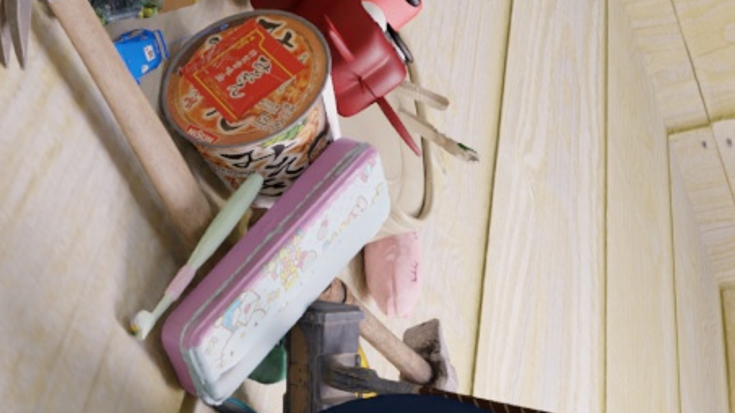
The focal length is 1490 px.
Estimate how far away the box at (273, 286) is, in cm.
101.9
